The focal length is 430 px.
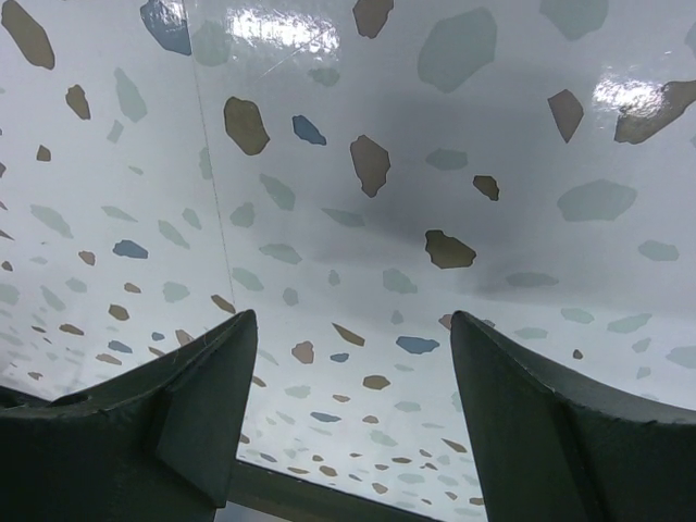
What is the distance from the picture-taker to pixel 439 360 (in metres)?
0.191

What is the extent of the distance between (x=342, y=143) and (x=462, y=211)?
1.69 inches

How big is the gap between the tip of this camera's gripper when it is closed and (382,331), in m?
0.041

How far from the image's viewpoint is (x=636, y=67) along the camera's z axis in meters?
0.096

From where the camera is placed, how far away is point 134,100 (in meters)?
0.135

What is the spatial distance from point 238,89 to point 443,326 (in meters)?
0.115

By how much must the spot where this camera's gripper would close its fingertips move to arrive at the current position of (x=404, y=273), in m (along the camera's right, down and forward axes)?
(0.019, -0.016, 0.010)

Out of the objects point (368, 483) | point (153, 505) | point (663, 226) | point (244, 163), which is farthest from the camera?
point (368, 483)

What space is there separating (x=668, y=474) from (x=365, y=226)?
11.1 cm

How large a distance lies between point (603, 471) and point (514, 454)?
1.30 inches

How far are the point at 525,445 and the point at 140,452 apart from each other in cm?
7.0

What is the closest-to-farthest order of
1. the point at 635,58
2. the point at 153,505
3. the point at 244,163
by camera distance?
the point at 153,505, the point at 635,58, the point at 244,163

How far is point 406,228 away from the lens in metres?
0.145

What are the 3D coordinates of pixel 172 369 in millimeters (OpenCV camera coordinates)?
(-40, 22, 91)

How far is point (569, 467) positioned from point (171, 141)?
5.64 inches

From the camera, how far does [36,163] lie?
167mm

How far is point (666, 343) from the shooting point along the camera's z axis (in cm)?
15.2

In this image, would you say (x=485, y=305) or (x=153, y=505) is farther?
(x=485, y=305)

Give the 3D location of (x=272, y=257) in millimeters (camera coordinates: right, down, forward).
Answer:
(-34, -4, 171)

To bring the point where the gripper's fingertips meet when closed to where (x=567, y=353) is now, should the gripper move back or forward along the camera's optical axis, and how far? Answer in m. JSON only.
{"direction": "forward", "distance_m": 0.019}

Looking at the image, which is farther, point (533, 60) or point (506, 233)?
point (506, 233)

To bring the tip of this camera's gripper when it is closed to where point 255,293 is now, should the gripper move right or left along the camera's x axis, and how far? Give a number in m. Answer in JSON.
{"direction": "left", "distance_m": 0.044}

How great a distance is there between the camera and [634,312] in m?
0.146

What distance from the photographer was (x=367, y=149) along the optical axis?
12.8cm

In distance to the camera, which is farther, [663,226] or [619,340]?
[619,340]

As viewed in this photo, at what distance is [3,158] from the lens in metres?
0.169

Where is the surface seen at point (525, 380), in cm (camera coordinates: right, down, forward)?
(3.4, 2.2, 8.5)
